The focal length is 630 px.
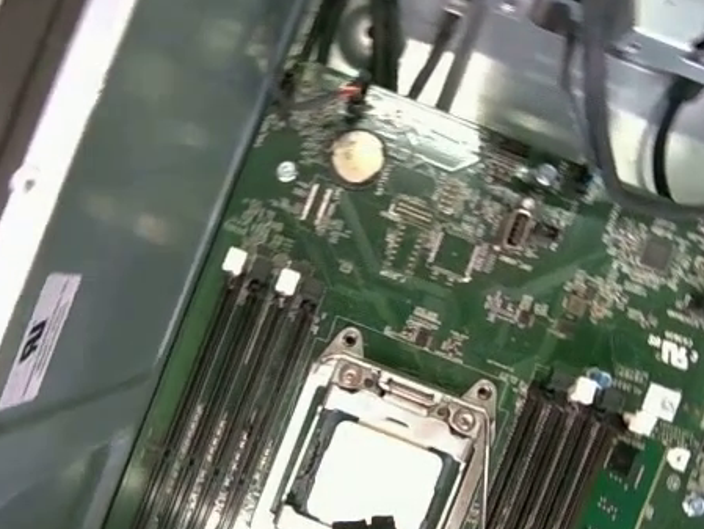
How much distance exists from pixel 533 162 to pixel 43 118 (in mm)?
195

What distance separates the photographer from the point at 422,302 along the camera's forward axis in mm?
242

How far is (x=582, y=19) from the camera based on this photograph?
0.610 ft

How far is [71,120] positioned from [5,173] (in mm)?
13

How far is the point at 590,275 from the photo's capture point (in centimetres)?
24.5

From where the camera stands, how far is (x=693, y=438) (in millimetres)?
241

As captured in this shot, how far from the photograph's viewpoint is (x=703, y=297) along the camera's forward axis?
24.5 centimetres

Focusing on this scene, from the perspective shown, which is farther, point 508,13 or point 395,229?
point 508,13

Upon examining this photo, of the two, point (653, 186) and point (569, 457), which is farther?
point (653, 186)

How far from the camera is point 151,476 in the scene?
9.06 inches

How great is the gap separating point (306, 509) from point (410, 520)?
0.039 metres

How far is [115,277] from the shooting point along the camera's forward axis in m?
0.159

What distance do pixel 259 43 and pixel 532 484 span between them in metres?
0.188

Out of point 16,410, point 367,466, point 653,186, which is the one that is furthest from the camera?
point 653,186

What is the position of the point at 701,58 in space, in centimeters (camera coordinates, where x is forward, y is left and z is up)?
(16.9, -9.2, 5.4)

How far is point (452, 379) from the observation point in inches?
9.45

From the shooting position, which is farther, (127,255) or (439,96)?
(439,96)

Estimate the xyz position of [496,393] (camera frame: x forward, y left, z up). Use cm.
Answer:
(23.9, -5.5, -5.0)

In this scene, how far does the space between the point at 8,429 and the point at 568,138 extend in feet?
0.747

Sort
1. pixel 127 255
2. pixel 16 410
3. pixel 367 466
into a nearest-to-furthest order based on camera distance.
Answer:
pixel 16 410 < pixel 127 255 < pixel 367 466

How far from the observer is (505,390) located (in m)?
0.240

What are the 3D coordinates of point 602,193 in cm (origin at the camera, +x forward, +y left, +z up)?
(24.7, -9.8, 2.7)

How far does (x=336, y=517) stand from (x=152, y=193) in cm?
13.7
